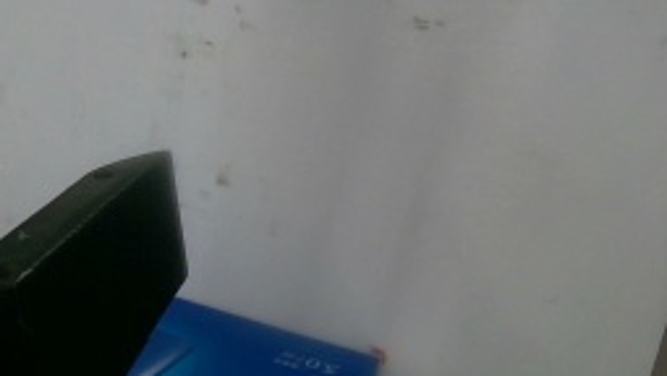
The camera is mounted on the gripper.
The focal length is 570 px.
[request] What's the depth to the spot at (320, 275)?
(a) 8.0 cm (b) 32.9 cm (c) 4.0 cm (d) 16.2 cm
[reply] b
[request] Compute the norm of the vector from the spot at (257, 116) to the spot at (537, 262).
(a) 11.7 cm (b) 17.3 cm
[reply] b
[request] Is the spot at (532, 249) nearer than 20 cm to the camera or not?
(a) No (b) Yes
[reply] a
